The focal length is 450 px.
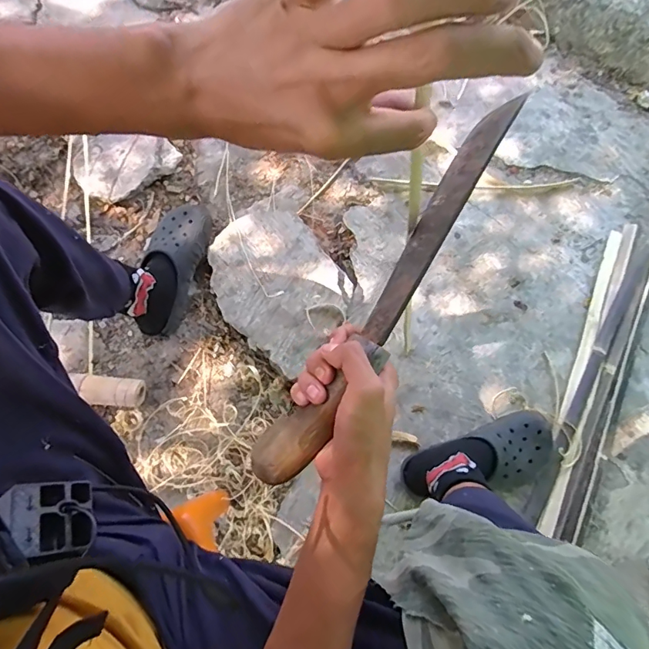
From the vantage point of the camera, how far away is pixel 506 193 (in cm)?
107.0

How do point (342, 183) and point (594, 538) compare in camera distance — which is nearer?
point (594, 538)

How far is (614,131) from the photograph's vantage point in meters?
1.152

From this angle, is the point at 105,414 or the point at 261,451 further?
the point at 105,414

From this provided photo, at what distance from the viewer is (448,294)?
975 mm

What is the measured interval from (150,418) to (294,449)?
0.604 metres

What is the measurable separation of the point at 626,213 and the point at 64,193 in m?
1.313

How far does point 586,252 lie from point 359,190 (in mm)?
543

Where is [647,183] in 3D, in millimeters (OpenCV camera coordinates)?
(783, -343, 1098)

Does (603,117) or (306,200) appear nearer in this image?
(306,200)

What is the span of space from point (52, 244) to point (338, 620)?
1.647 ft

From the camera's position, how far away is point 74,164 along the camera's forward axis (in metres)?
1.051

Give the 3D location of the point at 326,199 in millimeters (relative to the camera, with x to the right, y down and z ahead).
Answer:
(4, -292, 1055)

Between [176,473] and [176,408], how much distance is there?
4.78 inches

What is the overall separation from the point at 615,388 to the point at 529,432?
0.762ft

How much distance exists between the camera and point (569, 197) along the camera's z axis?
1.082m

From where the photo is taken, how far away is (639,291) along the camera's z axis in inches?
38.52

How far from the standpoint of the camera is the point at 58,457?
1.645 feet

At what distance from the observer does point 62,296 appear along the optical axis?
0.600 metres

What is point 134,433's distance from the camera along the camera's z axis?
2.843ft

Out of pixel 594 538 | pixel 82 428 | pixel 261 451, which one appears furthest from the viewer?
pixel 594 538

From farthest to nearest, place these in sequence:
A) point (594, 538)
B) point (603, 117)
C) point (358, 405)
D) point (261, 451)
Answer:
point (603, 117) > point (594, 538) > point (261, 451) > point (358, 405)

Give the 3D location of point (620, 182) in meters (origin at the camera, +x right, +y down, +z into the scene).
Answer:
(0.718, -0.345, 1.098)
